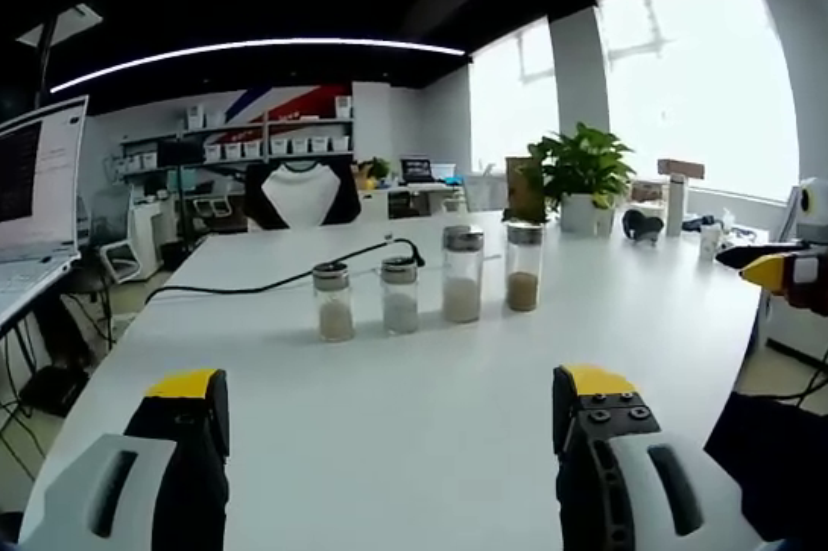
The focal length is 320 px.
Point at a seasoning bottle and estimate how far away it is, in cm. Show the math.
Position in the image: (462, 239)
Opposite edges: (463, 225), (463, 322)
Apparent span = 322 - 225 = 97 px
Real span ≈ 12.9 cm
Distance from the camera = focal length * real span / apparent span = 320 * 12.9 / 97 = 42.6 cm
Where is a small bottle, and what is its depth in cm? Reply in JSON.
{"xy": [330, 277], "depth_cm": 35.4}
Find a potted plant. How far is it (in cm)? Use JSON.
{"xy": [584, 173], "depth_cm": 86.8}
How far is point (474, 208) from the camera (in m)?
1.963
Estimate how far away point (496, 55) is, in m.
3.472
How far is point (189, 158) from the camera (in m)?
2.990
